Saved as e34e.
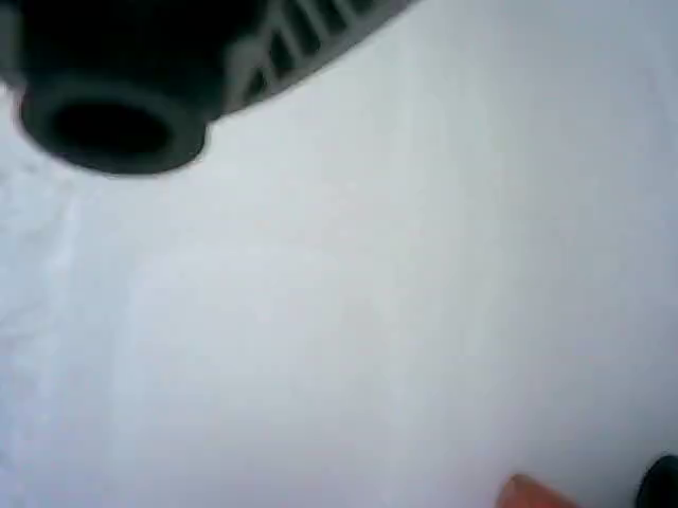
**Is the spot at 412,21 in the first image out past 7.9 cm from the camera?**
Yep.

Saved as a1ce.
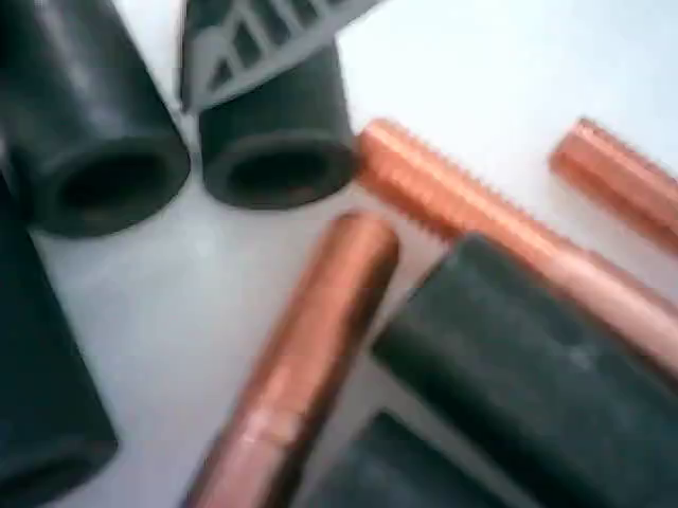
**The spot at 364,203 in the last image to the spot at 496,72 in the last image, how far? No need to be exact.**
5 cm.

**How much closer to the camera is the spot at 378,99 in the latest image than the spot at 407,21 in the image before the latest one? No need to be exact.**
6 cm.

